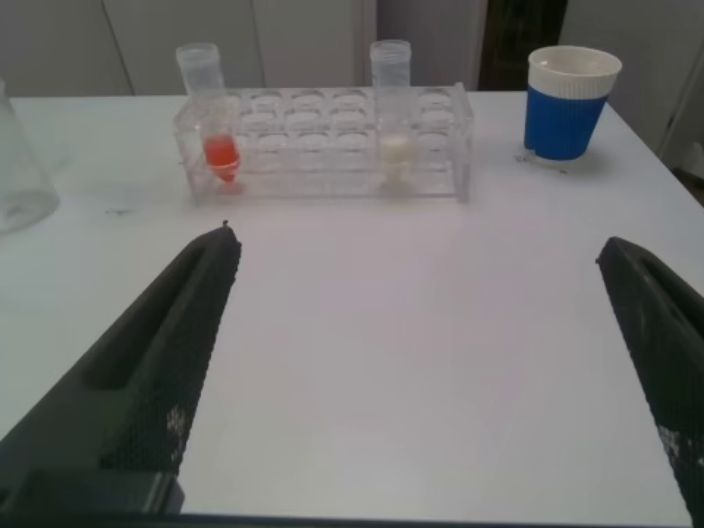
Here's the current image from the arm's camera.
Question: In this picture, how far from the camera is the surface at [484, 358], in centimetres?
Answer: 28.2 centimetres

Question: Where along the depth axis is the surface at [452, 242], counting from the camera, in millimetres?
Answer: 364 millimetres

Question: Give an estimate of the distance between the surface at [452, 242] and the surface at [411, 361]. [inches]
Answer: 4.6 inches

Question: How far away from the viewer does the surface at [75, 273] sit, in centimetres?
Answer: 36.2 centimetres

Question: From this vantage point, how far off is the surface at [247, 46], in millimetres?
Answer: 1328 millimetres

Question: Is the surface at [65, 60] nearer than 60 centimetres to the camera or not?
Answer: no

